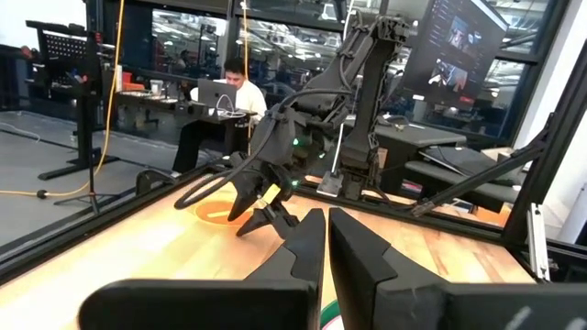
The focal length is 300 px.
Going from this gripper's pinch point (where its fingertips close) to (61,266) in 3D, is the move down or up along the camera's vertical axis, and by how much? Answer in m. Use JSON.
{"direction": "down", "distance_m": 0.104}

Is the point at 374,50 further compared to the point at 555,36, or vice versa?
the point at 555,36

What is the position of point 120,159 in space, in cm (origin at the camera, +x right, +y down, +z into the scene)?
(-172.4, -8.5, 289.5)

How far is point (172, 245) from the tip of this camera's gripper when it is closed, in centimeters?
40.1

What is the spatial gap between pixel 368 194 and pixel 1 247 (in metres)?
1.856

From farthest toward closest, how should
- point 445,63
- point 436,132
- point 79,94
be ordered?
point 79,94 → point 436,132 → point 445,63

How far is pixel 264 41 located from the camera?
11.087 feet

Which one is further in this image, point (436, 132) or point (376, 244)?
point (436, 132)

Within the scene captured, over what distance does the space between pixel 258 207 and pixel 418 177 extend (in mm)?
674

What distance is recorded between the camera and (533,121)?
9.597ft

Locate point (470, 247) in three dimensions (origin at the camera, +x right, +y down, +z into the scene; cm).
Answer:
(36.5, 16.6, 61.8)

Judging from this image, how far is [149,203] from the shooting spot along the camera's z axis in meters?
0.552

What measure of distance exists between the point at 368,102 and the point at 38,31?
2.368m

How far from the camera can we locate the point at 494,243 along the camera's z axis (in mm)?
654

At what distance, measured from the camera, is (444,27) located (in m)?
0.926

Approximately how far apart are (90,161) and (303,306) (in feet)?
9.217

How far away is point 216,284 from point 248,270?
41.2cm

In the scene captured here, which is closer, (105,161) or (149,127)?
(105,161)

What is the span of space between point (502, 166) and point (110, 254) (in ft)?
2.386

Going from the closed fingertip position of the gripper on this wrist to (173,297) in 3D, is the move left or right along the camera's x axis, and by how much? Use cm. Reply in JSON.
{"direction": "left", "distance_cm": 2.4}

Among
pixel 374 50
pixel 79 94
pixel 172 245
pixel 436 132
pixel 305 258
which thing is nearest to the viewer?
pixel 305 258

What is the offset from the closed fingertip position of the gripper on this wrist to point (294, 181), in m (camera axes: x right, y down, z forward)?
(-0.012, 0.003, 0.353)

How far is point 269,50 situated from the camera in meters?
3.396

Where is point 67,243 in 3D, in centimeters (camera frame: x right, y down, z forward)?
(-31.0, 10.3, 39.8)

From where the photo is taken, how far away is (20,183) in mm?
2103

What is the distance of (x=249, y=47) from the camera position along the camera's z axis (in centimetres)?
341.2

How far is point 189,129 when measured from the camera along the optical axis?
2196 millimetres
